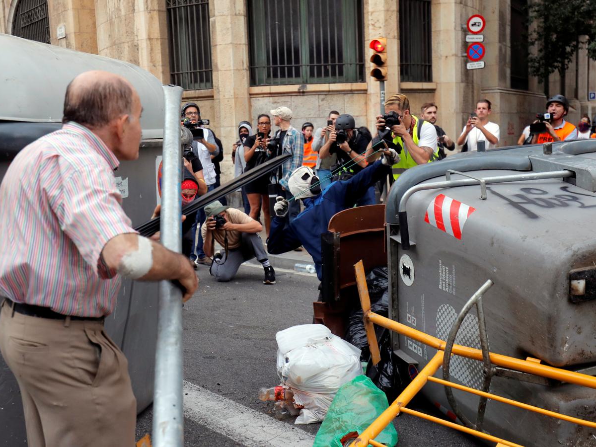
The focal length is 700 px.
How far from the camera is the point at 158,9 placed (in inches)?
576

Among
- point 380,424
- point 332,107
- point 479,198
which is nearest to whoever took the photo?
point 380,424

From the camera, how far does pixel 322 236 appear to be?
13.1 ft

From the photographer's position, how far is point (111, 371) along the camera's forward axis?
6.73 feet

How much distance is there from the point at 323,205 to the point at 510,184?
6.19 ft

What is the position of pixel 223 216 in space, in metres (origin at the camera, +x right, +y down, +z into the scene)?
(-0.79, -0.08, 7.40)

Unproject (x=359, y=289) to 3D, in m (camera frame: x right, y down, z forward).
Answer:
(0.31, 0.34, 3.56)

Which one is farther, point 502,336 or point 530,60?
point 530,60

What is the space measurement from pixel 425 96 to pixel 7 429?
513 inches

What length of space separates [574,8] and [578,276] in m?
16.8

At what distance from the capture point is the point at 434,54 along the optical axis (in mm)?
14813

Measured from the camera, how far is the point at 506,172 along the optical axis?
3339mm

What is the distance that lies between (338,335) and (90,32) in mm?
15624

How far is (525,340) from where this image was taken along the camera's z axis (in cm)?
267

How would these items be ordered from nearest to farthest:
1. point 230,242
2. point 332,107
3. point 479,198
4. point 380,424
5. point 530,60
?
point 380,424 < point 479,198 < point 230,242 < point 332,107 < point 530,60

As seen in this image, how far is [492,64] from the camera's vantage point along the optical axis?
16248 mm

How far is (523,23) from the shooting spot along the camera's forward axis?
18700 millimetres

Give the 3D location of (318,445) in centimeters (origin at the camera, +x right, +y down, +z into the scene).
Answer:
(9, 101, 317)

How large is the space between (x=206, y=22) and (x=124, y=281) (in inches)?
475

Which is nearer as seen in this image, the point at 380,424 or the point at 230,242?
the point at 380,424

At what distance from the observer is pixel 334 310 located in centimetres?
424

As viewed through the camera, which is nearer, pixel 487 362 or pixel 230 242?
pixel 487 362

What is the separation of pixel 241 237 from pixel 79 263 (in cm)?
565
